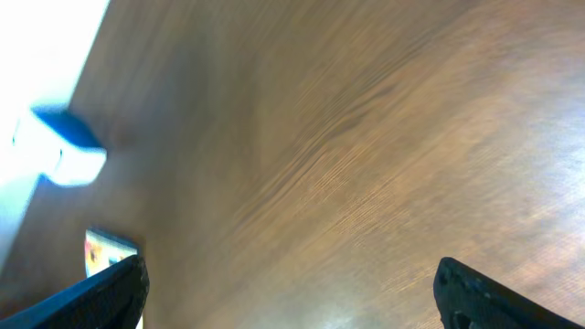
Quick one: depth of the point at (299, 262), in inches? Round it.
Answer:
16 inches
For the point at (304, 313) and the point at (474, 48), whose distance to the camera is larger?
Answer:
the point at (304, 313)
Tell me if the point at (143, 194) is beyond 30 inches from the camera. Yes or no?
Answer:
no
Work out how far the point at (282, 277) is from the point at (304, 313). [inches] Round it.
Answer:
2 inches
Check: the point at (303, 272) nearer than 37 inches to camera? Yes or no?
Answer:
yes
